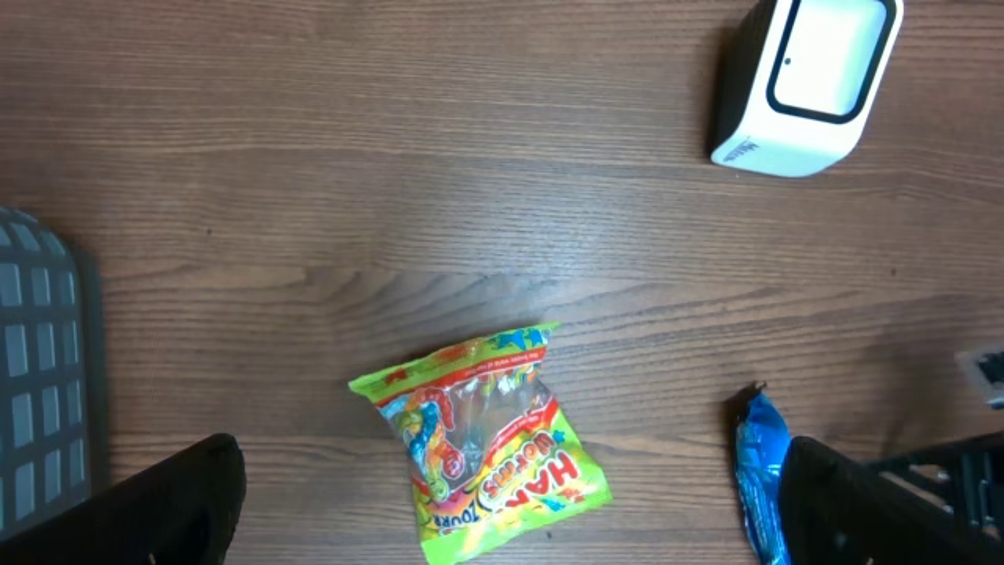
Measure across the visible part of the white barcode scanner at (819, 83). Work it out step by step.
True span: about 10.5 cm
Opposite edges: (725, 66), (874, 94)
Span in pixels = sqrt((874 - 725)^2 + (94 - 66)^2) = 152 px
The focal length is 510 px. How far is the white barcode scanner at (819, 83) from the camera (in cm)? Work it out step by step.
Depth = focal length * true span / span in pixels = 510 * 10.5 / 152 = 35.2 cm
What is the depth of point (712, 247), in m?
0.410
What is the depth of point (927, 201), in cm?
43.3
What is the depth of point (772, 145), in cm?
36.0
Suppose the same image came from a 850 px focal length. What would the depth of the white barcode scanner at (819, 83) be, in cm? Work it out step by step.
Depth = focal length * true span / span in pixels = 850 * 10.5 / 152 = 58.7 cm
